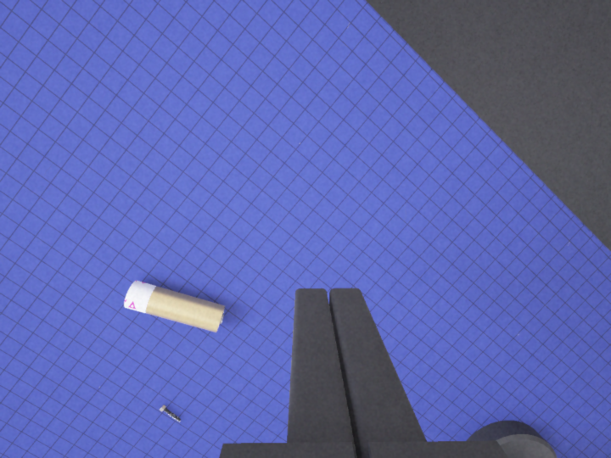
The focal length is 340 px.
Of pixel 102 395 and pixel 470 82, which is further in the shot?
pixel 470 82

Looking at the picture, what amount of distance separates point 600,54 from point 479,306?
53.23 inches

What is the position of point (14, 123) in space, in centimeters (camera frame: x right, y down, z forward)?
(-20.4, -7.4, 23.9)

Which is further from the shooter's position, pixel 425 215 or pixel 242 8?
pixel 425 215

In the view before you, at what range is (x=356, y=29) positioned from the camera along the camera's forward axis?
0.247 meters

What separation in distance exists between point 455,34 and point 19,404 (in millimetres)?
1321

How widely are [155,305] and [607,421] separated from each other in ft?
1.417

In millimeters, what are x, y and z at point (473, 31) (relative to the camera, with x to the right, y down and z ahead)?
(538, -631, 1092)

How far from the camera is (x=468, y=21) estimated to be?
42.73 inches

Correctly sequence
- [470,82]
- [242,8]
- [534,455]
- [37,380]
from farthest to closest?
[470,82]
[534,455]
[37,380]
[242,8]

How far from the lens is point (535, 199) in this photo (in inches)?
11.14

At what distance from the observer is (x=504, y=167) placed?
0.275 metres

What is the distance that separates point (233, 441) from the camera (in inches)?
11.84

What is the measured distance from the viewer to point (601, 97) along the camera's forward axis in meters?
1.168

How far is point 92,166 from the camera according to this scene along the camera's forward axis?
0.815 ft

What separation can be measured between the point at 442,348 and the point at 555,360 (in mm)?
110

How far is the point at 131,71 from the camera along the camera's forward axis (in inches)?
9.41
